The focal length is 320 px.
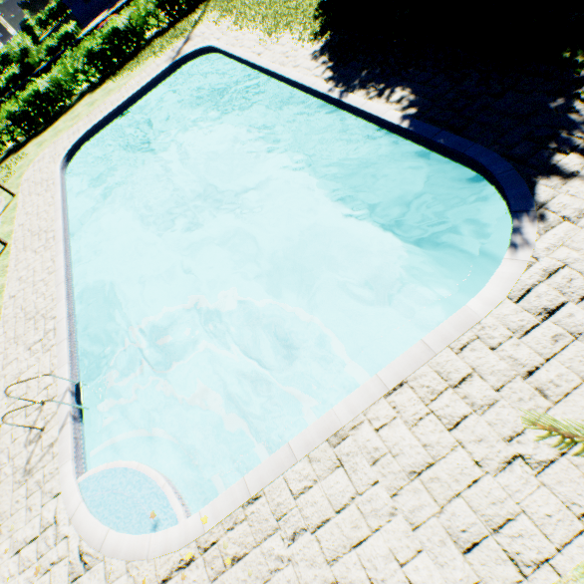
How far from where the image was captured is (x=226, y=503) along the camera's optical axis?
4.66m

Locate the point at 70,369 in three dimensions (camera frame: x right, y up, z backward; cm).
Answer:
(-543, -189, -784)

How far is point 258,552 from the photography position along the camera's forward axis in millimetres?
4226

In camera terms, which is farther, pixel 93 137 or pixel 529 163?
pixel 93 137

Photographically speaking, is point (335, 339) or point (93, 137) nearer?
point (335, 339)

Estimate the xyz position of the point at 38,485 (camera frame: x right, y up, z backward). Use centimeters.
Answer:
(-501, -383, -632)

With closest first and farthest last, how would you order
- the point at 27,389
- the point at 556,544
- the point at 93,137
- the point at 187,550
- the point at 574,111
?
the point at 556,544 < the point at 187,550 < the point at 574,111 < the point at 27,389 < the point at 93,137

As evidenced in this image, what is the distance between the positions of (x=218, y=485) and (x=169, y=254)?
31.4ft

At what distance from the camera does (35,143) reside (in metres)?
20.6

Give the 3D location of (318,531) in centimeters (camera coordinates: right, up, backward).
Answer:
(34, -307, -407)

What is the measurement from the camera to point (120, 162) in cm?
1889

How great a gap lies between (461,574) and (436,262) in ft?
18.9

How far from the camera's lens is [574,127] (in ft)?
18.1

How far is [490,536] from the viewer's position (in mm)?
3423

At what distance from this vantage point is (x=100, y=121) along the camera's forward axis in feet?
56.4

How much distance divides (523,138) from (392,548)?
6.90 meters

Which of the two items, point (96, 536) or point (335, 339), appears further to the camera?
point (335, 339)

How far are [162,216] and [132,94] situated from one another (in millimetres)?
7962

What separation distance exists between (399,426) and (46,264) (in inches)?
488

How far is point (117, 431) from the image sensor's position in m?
7.25

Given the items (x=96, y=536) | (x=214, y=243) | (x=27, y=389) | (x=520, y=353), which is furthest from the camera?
(x=214, y=243)

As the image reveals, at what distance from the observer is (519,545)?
3.30 m

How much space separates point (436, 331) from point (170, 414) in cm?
561
